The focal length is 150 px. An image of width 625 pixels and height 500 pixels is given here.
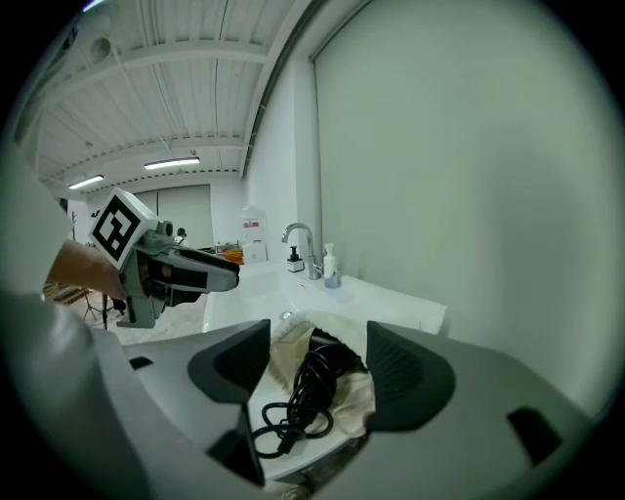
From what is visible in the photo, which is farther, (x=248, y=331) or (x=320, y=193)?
(x=320, y=193)

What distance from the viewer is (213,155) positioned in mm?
2932

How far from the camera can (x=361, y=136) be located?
58.1 centimetres

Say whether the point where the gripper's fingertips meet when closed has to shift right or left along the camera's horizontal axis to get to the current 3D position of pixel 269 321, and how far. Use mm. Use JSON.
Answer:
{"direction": "left", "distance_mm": 25}

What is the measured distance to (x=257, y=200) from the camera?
2.240m

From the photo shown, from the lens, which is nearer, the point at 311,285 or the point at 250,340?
the point at 250,340

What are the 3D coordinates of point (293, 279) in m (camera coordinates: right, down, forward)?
(-0.110, 0.155, 0.729)

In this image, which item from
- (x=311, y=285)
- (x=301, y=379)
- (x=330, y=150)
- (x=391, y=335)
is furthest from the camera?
(x=330, y=150)

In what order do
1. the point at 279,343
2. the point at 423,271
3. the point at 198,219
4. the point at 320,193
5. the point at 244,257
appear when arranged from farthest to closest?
the point at 198,219, the point at 244,257, the point at 320,193, the point at 423,271, the point at 279,343

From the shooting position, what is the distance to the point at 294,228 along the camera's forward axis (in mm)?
588

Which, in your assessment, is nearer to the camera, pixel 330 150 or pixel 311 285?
pixel 311 285

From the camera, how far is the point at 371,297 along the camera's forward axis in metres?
0.449

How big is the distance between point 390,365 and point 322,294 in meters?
0.494

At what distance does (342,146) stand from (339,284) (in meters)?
0.713

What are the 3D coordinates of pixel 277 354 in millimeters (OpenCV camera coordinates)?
(-68, 193, 231)

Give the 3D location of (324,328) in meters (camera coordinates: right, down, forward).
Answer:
(0.013, 0.108, 0.185)

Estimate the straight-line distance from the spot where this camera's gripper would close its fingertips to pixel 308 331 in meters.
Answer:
0.171

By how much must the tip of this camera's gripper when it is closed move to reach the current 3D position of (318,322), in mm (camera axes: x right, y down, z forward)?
(12, 50, 87)

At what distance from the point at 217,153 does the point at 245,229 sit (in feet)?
9.286

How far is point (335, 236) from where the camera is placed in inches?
33.49

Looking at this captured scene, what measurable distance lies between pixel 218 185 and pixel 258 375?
5.385 m

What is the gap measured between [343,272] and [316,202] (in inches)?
18.94

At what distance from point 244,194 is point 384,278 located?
4.946 meters

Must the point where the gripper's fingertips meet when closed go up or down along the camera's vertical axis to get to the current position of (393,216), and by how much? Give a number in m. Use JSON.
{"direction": "up", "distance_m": 0.178}

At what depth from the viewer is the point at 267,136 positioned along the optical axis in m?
1.496

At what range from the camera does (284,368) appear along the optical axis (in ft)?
0.721

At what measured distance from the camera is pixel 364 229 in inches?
25.75
